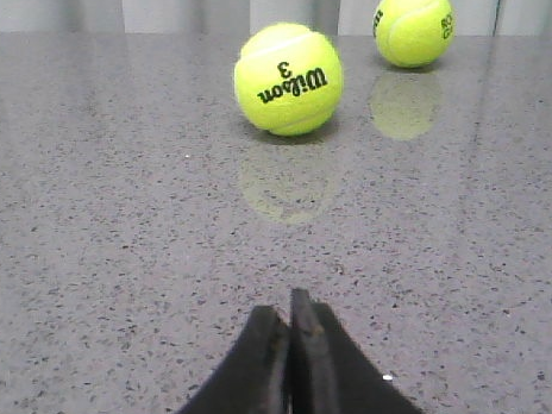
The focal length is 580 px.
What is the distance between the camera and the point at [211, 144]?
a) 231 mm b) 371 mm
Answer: b
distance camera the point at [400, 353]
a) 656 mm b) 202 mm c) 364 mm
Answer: b
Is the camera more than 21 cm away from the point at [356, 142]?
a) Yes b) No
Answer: a
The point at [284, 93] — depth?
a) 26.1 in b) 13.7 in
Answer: b
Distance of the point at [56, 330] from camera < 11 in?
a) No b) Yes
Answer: b
